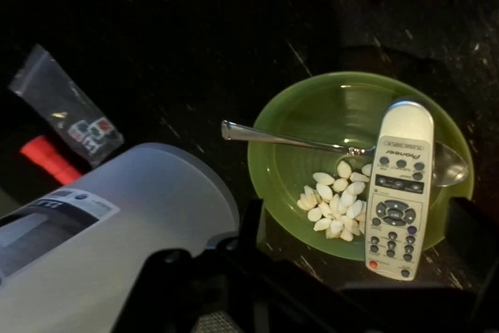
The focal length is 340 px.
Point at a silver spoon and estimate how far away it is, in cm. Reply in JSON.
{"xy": [291, 140], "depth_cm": 27.8}
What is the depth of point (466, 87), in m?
0.23
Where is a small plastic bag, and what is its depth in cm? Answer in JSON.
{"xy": [65, 106], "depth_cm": 36.5}
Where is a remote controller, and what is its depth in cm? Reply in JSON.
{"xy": [398, 194], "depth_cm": 22.3}
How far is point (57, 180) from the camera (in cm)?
45.4
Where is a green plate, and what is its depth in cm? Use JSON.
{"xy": [295, 99], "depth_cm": 27.5}
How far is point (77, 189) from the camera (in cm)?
26.6
